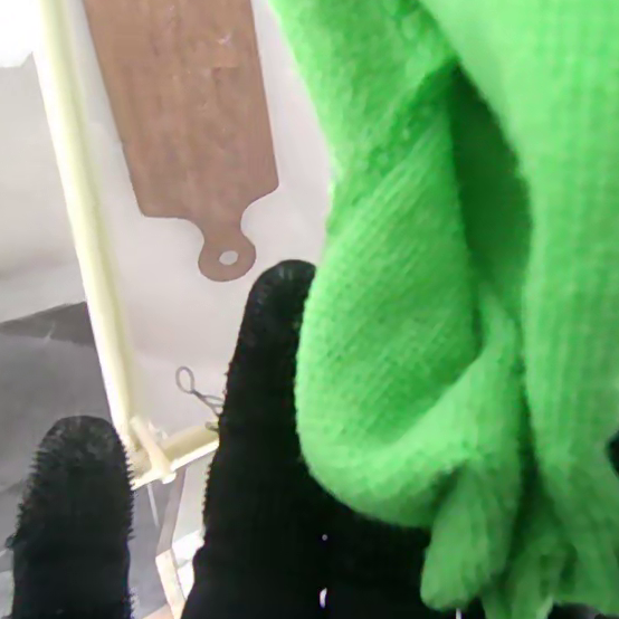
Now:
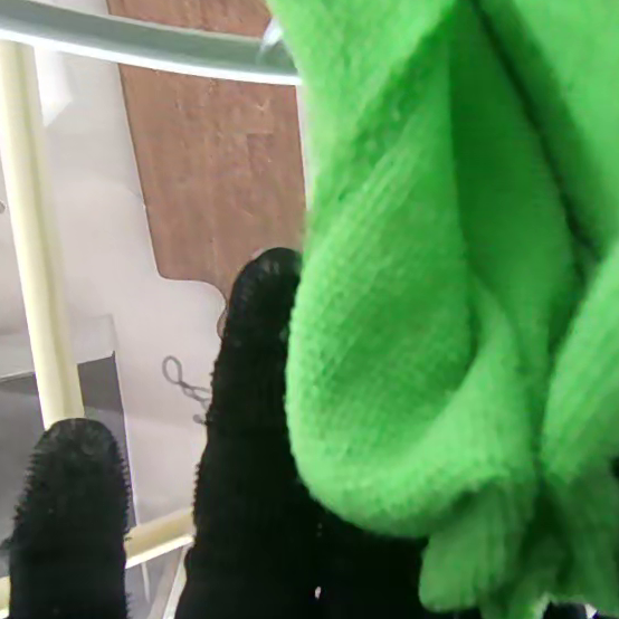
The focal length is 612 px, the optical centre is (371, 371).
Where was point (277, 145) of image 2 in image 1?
[241, 79]
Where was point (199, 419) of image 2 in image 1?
[190, 353]
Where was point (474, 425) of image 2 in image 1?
moved
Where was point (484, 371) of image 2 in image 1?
moved
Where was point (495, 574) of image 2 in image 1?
moved
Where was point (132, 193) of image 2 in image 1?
[108, 133]
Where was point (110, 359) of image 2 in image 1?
hidden
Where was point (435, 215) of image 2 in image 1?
moved
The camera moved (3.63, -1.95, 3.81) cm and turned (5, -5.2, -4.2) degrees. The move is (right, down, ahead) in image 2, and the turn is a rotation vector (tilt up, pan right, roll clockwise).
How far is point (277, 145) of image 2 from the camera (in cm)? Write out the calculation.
Same point in image 1: (241, 79)
Lens distortion: small
Without the rotation = (241, 79) rotated by (-5, 5.2, 4.2) degrees = (320, 139)
Disparity in x = 320 − 277 = 43 px
Pixels from centre = 320 − 371 = -51 px
Depth = (focal length × move right − pixels from centre × move ahead) / disparity = (612 × 3.63 − (-51) × 3.81) / 43 = (2221.56 − (-194.31)) / 43 = 2415.87 / 43 = 56.2 cm
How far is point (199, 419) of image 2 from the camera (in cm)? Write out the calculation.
Same point in image 1: (190, 353)
Lens distortion: small
Without the rotation = (190, 353) rotated by (-5, 5.2, 4.2) degrees = (249, 395)
Disparity in x = 249 − 199 = 50 px
Pixels from centre = 249 − 371 = -122 px
Depth = (focal length × move right − pixels from centre × move ahead) / disparity = (612 × 3.63 − (-122) × 3.81) / 50 = (2221.56 − (-464.82)) / 50 = 2686.38 / 50 = 53.7 cm
